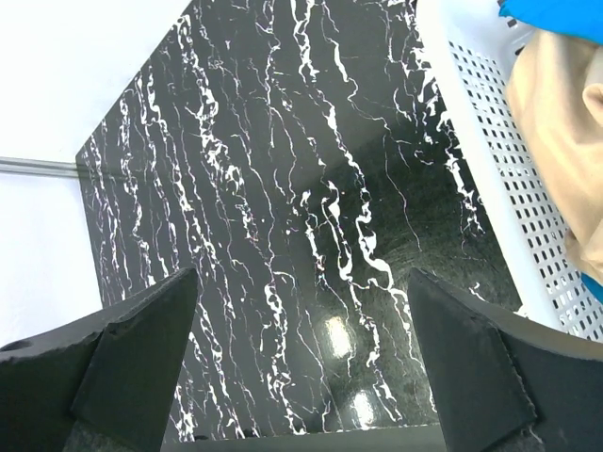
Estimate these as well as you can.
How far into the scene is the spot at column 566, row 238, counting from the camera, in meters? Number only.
0.266
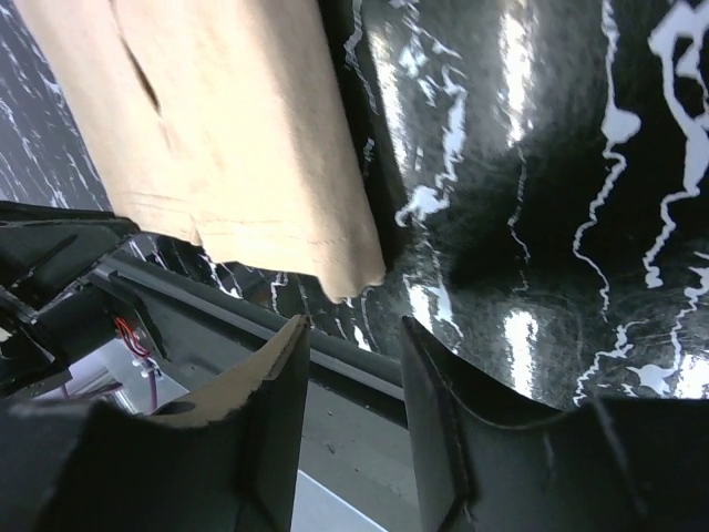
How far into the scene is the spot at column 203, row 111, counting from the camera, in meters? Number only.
0.181
